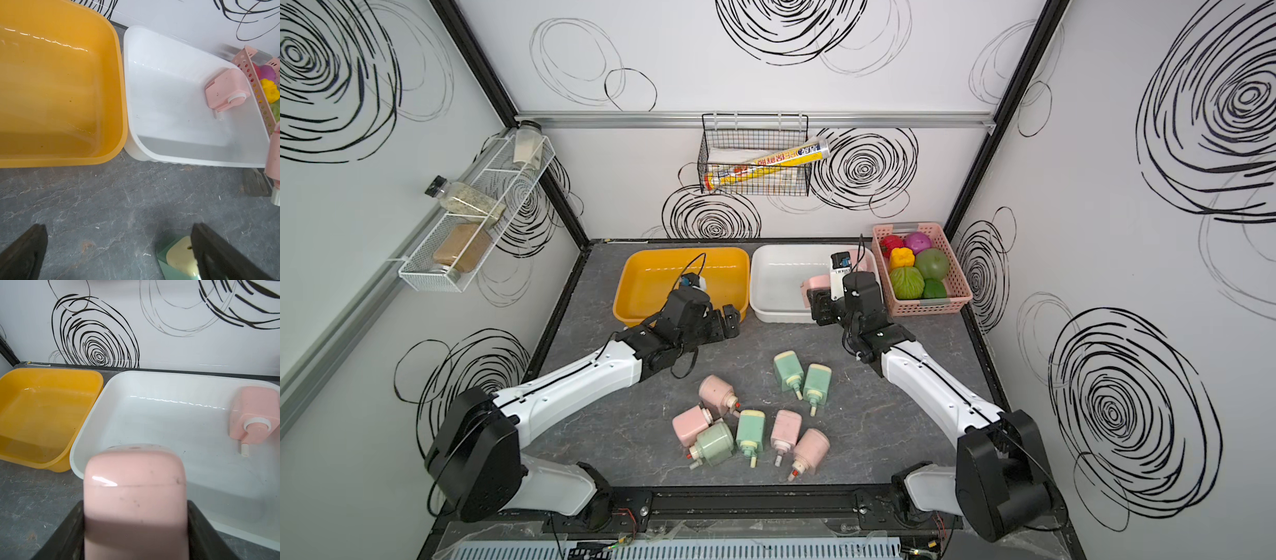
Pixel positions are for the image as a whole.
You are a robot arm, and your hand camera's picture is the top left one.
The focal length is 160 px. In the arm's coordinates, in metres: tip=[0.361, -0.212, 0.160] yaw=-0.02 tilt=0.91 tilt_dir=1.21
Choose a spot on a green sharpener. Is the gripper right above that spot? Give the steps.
Green sharpener: pixel (177, 259)
Going straight down, the gripper lands at: (76, 216)
Error right in the picture ≈ 0.129 m
Error up in the picture ≈ -0.049 m
Picture right, in the arm's axes = (cos(yaw), sin(yaw)) = (cos(-0.02), sin(-0.02)) = (1.000, -0.020)
Picture up, in the arm's axes = (-sin(yaw), cos(yaw)) = (0.020, 1.000)
Move = error right × picture right + error up × picture up = 0.129 × (1.000, -0.020) + (-0.049) × (0.020, 1.000) = (0.128, -0.052) m
Goal = tip + move = (0.361, -0.212) + (0.128, -0.052) = (0.489, -0.264) m
Length of the move = √(0.128² + (-0.052)²) = 0.138 m
Lined up (within 0.02 m)? 0.138 ≥ 0.02, so no
